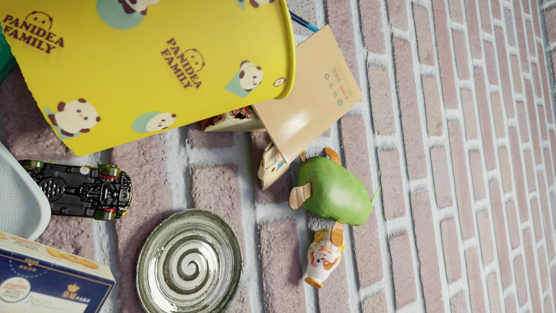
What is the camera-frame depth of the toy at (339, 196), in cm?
76.9
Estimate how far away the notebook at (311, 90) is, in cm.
65.9
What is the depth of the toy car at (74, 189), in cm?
49.1
